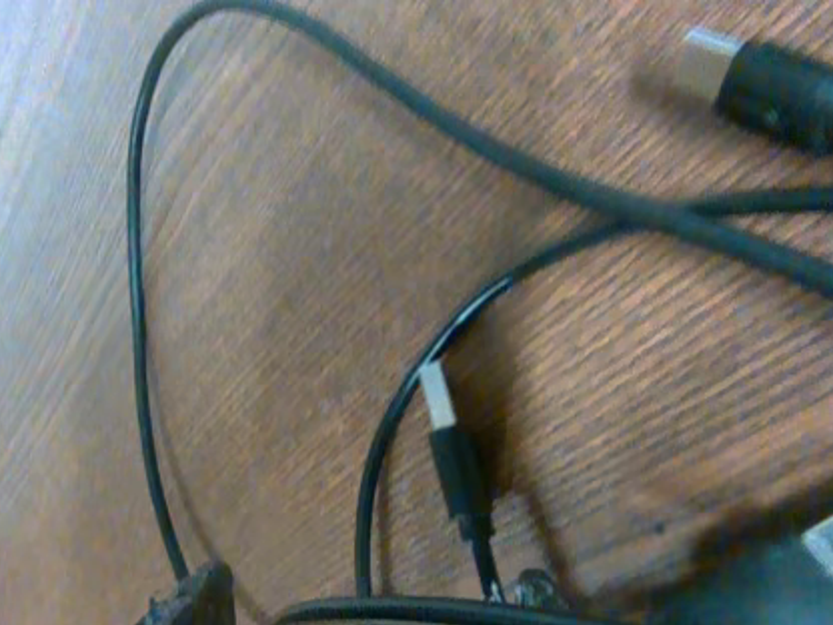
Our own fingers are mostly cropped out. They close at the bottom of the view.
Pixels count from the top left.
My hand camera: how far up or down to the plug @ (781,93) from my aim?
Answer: up 68 millimetres
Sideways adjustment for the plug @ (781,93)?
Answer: right 51 millimetres
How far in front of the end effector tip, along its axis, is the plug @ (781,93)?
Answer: about 17 millimetres
